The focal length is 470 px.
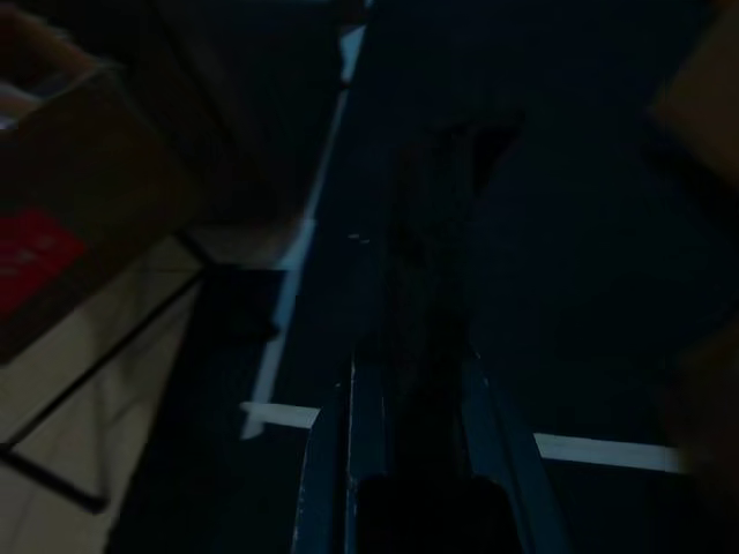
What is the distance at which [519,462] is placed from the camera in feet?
0.21

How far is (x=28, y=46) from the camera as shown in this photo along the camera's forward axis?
55.9cm

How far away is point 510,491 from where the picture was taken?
2.47 inches

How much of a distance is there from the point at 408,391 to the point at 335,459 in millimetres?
15

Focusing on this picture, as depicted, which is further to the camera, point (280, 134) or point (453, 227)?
point (280, 134)

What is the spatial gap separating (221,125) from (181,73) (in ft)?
0.34

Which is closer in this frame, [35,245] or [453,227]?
[453,227]

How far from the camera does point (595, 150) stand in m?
0.95

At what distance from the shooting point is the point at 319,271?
0.93 m

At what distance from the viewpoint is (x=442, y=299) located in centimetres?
7.0

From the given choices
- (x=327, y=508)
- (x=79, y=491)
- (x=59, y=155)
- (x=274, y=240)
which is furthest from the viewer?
(x=274, y=240)

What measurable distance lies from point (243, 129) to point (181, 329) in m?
0.40

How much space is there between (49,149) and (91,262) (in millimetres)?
123

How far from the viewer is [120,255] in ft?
1.55

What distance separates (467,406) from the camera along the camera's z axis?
7.0 centimetres

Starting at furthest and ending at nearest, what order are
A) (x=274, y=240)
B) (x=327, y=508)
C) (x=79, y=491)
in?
1. (x=274, y=240)
2. (x=79, y=491)
3. (x=327, y=508)

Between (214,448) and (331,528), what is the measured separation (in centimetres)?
81.3

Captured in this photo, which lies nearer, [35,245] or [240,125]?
[35,245]

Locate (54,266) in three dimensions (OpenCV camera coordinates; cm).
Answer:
(-28.7, -0.6, 42.7)

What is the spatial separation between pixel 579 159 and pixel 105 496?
1059 millimetres

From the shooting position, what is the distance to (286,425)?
2.579ft

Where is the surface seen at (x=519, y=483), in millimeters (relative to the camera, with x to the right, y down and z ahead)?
(20, 28, 64)

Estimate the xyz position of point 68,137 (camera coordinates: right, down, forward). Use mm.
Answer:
(-242, -108, 376)
